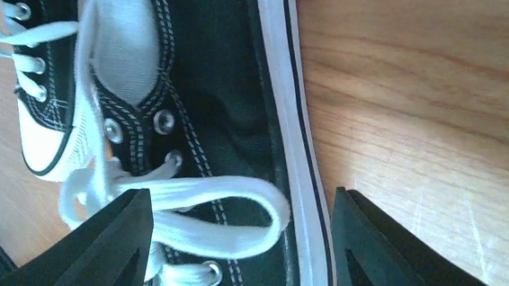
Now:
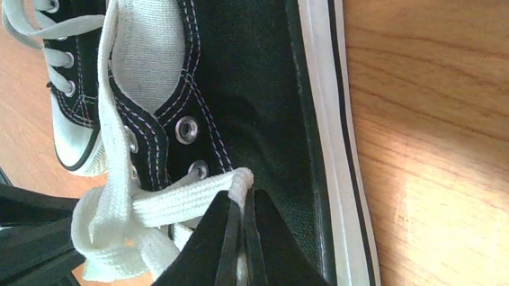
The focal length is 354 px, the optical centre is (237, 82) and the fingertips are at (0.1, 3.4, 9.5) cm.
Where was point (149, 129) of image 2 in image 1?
[133, 119]
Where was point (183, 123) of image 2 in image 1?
[160, 116]
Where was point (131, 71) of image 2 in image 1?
[111, 70]
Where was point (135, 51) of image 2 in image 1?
[114, 52]
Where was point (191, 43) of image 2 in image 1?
[166, 45]
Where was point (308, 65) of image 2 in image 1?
[268, 61]
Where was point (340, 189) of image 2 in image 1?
[298, 169]
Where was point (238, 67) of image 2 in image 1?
[207, 66]
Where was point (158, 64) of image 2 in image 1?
[136, 64]
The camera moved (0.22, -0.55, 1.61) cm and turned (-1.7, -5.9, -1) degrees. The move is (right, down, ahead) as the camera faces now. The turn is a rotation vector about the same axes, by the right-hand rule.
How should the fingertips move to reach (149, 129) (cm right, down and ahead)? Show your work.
Same point in image 1: (133, 119)
Lens distortion: small
With the camera's turn undone = (133, 119) rotated by (1.7, 5.9, 1) degrees = (171, 106)
Shift in y = 106 - 129 = -23 px
Pixels from centre = 106 - 82 = 24 px
Depth = (focal length · move down - pixels from centre · move ahead) / shift = (354 · (-0.55) - 24 · 1.61) / (-23) = (-194.7 - 38.64) / (-23) = -233.34 / (-23) = 10.1 cm
Right of the camera = (x - centre x) · depth / focal length = (149 - 237) · 10.1 / 354 = -2.5 cm
Down from the camera = (y - centre y) · depth / focal length = (129 - 82) · 10.1 / 354 = 1.3 cm
From the fingertips = (right, down, depth) - fingertips = (-2.5, 1.3, 10.1) - (0.1, 3.4, 9.5) = (-2.6, -2.1, 0.6) cm
Is that point where the fingertips would close? maybe
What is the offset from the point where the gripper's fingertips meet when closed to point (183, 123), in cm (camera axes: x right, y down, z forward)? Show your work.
Same point in image 1: (160, 116)
Lens distortion: small
With the camera's turn undone = (160, 116) rotated by (1.7, 5.9, 1) degrees = (197, 104)
Shift in y = 104 - 123 = -19 px
Pixels from centre = 104 - 82 = 22 px
Depth = (focal length · move down - pixels from centre · move ahead) / shift = (354 · (-0.55) - 22 · 1.61) / (-19) = (-194.7 - 35.42) / (-19) = -230.12 / (-19) = 12.1 cm
Right of the camera = (x - centre x) · depth / focal length = (183 - 237) · 12.1 / 354 = -1.8 cm
Down from the camera = (y - centre y) · depth / focal length = (123 - 82) · 12.1 / 354 = 1.4 cm
From the fingertips = (right, down, depth) - fingertips = (-1.8, 1.4, 12.1) - (0.1, 3.4, 9.5) = (-1.9, -2.0, 2.6) cm
Is that point where the fingertips would close? no
